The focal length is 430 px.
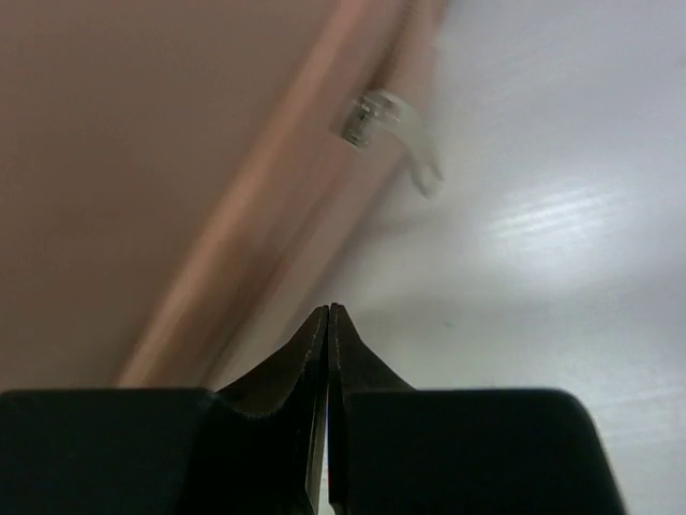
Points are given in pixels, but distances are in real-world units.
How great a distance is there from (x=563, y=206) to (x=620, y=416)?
9.6cm

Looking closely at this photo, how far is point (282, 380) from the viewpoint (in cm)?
8.3

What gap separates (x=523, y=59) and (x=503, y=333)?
133 mm

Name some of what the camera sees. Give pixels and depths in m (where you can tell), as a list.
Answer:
- luggage [139,140]
- table [557,268]: 0.195 m

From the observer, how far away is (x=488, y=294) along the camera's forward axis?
20.4 cm

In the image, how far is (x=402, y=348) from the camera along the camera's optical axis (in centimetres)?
21.5

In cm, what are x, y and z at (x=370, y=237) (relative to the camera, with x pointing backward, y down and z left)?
(-22.2, -1.2, -1.3)

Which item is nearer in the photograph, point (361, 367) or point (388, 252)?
point (361, 367)

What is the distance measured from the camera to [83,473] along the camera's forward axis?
29 mm

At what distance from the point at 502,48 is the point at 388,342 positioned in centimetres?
15.7

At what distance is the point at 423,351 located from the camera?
8.34 inches

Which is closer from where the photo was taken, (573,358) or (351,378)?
(351,378)

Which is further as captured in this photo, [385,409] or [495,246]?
[495,246]

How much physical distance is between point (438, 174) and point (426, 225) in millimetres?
27

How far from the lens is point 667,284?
0.594 feet

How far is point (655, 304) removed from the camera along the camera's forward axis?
7.16 inches

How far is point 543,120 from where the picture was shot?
7.88 inches

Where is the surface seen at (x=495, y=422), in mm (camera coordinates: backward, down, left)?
(-31, 12, -11)
